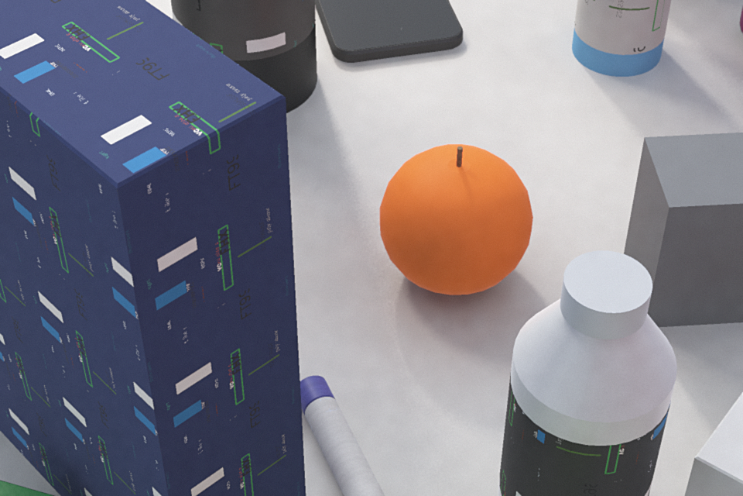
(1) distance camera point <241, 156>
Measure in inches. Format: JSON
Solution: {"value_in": 15.3}
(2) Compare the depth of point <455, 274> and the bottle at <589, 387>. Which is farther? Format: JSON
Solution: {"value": "point <455, 274>"}
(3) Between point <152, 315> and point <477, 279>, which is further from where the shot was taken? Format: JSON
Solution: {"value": "point <477, 279>"}
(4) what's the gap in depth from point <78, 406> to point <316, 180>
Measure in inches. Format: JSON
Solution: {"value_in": 8.7}
